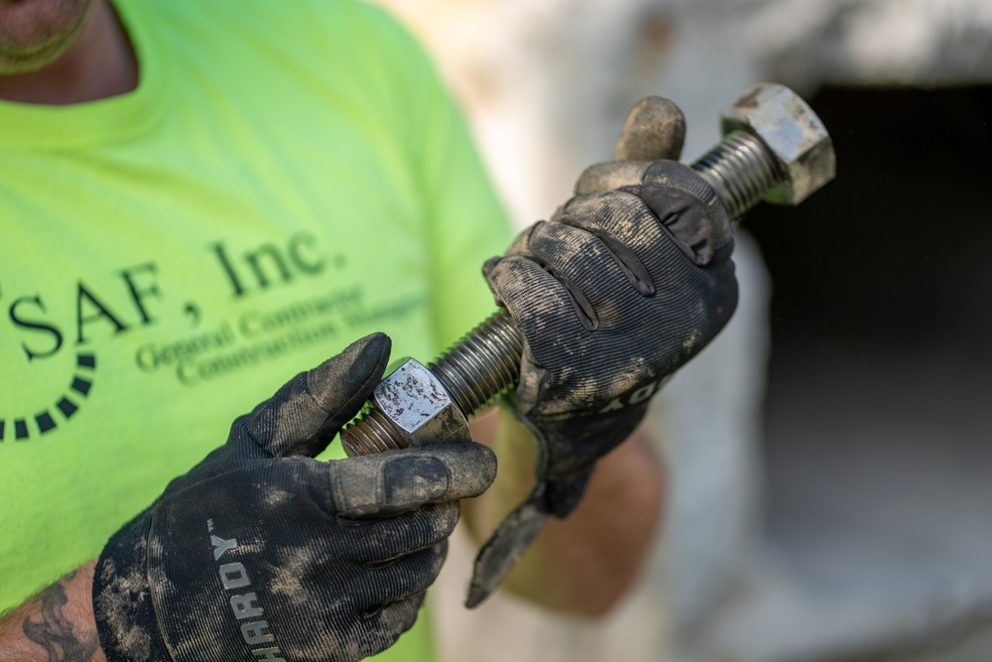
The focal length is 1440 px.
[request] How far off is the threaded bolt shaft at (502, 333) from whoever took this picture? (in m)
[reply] Maybe 0.576 metres.
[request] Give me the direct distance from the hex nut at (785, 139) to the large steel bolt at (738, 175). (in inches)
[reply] 1.0 inches or so.
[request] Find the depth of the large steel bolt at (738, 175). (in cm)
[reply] Depth: 61.4 centimetres.
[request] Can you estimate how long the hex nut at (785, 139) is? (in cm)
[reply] Maybe 5.2 centimetres.
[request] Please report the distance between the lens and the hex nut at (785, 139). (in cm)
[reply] Maybe 61.5 centimetres.
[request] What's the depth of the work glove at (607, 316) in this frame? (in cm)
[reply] Close to 56.8 centimetres.
